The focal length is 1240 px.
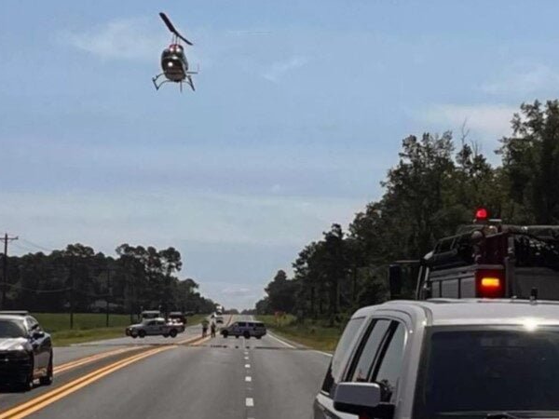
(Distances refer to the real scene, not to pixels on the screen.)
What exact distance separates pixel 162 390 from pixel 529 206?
131ft

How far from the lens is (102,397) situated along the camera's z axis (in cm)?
2348

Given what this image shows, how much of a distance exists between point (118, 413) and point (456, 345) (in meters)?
14.2

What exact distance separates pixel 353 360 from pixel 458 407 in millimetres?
1805

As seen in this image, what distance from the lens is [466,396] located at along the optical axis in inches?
247

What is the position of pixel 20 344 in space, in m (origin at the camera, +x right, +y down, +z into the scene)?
(-5.26, 2.76, 25.12)

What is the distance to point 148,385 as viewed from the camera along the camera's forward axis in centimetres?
2703

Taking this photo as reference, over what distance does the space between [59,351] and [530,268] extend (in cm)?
3984

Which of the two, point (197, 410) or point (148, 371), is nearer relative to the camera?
point (197, 410)

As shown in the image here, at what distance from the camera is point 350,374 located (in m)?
7.92

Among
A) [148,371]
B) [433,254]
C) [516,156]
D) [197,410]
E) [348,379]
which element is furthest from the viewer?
[516,156]

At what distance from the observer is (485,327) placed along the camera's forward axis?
655cm

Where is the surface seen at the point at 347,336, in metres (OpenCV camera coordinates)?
(0.47, 0.88, 8.62)

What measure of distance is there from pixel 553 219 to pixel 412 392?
185 feet

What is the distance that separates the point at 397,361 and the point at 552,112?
68345 mm

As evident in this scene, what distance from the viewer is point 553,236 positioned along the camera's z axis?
15.2 m

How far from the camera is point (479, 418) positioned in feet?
19.9

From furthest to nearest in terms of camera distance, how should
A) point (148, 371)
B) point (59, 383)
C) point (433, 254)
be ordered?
point (148, 371), point (59, 383), point (433, 254)

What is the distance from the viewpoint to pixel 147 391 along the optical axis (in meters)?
25.3

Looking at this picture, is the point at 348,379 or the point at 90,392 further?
the point at 90,392

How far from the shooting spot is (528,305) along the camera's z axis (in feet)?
23.3

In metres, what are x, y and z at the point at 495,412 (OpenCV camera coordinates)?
(1.06, 1.00, 6.11)

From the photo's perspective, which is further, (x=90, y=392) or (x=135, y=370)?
(x=135, y=370)
